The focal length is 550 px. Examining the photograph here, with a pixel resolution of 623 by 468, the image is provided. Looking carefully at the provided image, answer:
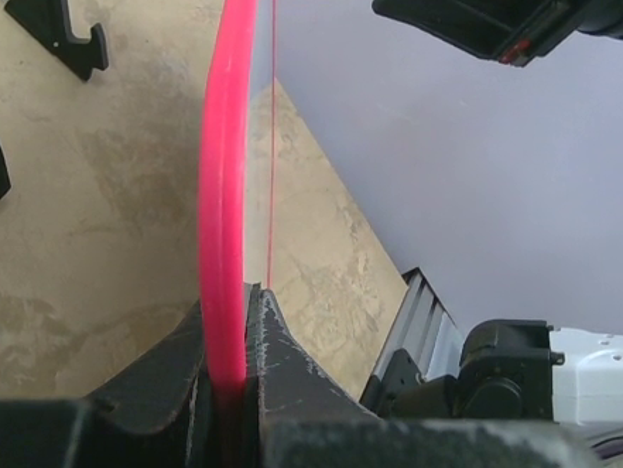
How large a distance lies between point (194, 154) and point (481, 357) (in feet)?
0.911

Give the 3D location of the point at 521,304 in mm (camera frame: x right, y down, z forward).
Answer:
(270, 90, 732)

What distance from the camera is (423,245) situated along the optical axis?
740 millimetres

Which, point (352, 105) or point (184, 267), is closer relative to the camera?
point (184, 267)

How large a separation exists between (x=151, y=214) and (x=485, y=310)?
51.6 centimetres

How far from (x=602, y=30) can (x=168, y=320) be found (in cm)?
31.3

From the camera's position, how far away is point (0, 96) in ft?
1.027

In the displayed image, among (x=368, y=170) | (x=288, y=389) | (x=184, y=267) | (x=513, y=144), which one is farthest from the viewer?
(x=368, y=170)

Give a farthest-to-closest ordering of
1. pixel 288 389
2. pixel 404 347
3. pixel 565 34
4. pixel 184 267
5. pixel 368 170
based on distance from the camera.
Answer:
pixel 368 170 → pixel 404 347 → pixel 184 267 → pixel 565 34 → pixel 288 389

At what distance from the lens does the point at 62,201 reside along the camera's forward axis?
31.8 cm

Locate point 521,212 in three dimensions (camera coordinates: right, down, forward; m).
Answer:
(0.256, -0.026, 0.692)

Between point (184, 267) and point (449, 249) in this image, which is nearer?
point (184, 267)

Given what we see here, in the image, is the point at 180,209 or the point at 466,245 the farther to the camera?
the point at 466,245

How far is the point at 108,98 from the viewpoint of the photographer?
15.62 inches

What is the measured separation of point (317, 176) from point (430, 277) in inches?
8.79

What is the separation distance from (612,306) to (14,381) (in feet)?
2.232

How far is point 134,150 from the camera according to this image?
39.5 cm

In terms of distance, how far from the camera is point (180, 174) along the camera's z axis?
0.426 metres

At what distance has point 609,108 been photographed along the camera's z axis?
2.052 ft

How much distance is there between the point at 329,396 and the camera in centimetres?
7.8

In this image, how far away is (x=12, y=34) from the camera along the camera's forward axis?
13.53 inches

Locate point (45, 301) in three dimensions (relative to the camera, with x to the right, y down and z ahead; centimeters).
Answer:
(-13.8, 3.5, 27.8)

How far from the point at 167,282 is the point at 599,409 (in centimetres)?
31.5
